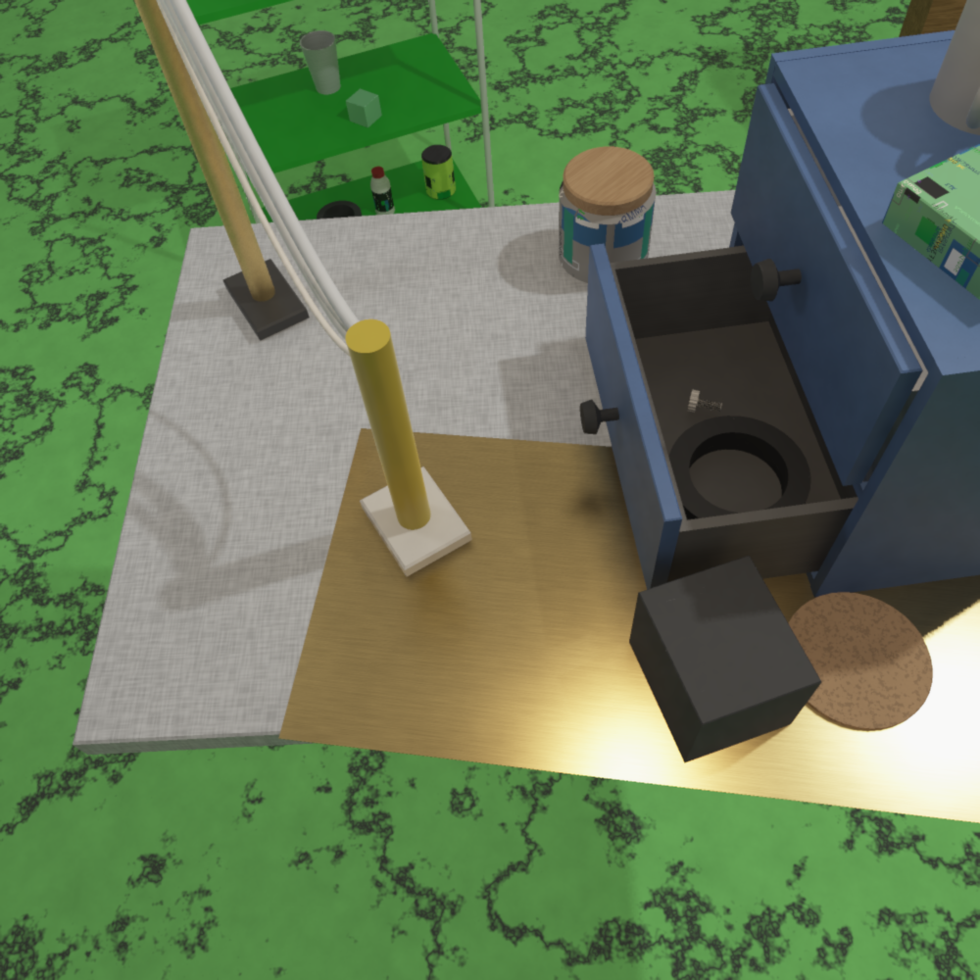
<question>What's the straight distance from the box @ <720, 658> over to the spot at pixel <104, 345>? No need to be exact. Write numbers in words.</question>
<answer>one hundred eighty-two centimetres</answer>
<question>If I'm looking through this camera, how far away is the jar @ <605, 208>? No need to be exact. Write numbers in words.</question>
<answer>seventy-seven centimetres</answer>
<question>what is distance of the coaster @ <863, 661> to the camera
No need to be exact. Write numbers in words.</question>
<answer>sixty-three centimetres</answer>
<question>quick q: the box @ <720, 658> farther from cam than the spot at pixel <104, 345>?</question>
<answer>no</answer>
